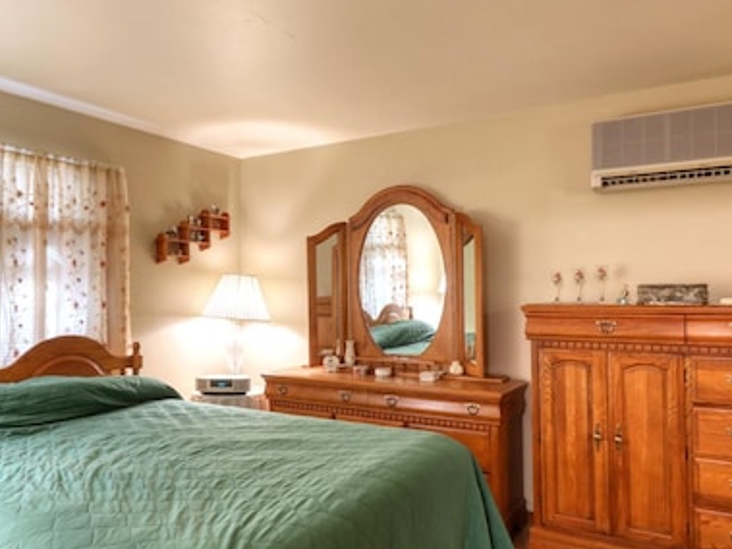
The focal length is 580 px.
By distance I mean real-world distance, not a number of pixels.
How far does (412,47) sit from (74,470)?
2.13m

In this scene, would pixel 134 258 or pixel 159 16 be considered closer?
pixel 159 16

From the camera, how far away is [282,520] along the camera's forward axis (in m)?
1.44

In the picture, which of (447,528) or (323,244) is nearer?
(447,528)

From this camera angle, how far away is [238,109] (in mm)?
3431

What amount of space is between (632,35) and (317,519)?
90.8 inches

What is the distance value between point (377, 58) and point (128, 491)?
2.08m

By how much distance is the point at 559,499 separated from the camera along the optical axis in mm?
2892

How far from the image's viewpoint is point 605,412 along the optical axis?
2798 mm

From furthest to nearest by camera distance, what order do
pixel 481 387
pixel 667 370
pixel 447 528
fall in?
pixel 481 387 → pixel 667 370 → pixel 447 528

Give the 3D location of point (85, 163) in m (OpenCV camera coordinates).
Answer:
(-1.61, -0.63, 3.38)

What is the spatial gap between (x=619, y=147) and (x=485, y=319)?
121cm

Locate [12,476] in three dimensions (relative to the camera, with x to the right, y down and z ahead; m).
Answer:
(-1.09, 0.63, 1.76)

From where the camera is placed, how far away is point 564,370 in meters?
2.90

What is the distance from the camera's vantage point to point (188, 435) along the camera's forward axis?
2.31 metres

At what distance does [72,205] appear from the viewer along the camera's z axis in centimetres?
331

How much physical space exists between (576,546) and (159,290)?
290cm

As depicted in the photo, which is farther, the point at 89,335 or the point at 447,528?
the point at 89,335

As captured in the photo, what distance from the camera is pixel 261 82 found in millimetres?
3018

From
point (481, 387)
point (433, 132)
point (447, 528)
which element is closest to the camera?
point (447, 528)

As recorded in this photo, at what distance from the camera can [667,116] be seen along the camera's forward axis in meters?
2.97

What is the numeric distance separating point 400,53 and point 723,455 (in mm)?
2271

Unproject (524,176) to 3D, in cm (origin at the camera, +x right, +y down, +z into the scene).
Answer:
(94, -57, 353)
